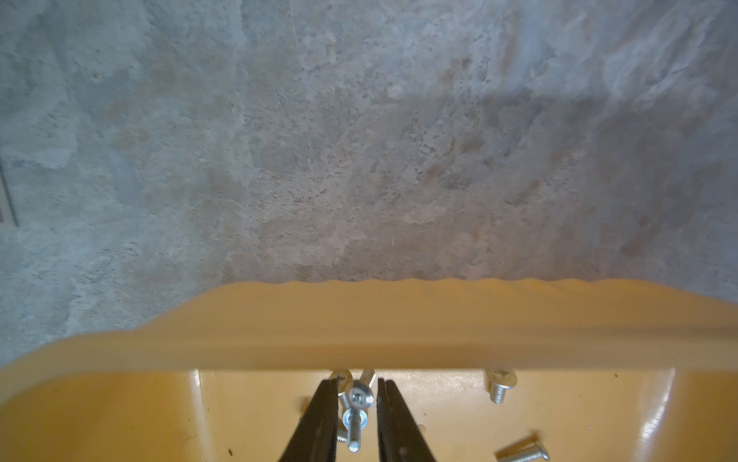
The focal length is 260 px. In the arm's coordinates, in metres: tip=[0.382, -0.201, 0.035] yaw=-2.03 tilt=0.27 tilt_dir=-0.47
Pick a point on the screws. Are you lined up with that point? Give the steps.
Screws: pixel (359, 399)
Where the gripper would land: (359, 354)
Gap right in the image ≈ 0.000 m
Gap up in the image ≈ -0.018 m
Image right, in the arm's axes = (cos(yaw), sin(yaw)) = (cos(-2.03), sin(-2.03)) = (-0.443, -0.896)
Image up, in the arm's axes = (-sin(yaw), cos(yaw)) = (0.896, -0.443)
Move = gap right * image right + gap up * image up = 0.000 * (-0.443, -0.896) + (-0.018) * (0.896, -0.443) = (-0.016, 0.008) m
Goal = tip + move = (0.382, -0.201) + (-0.016, 0.008) = (0.366, -0.193) m
Distance to move = sqrt((-0.016)^2 + 0.008^2) = 0.018 m
Lined up (within 0.02 m)? 0.018 < 0.02, so yes
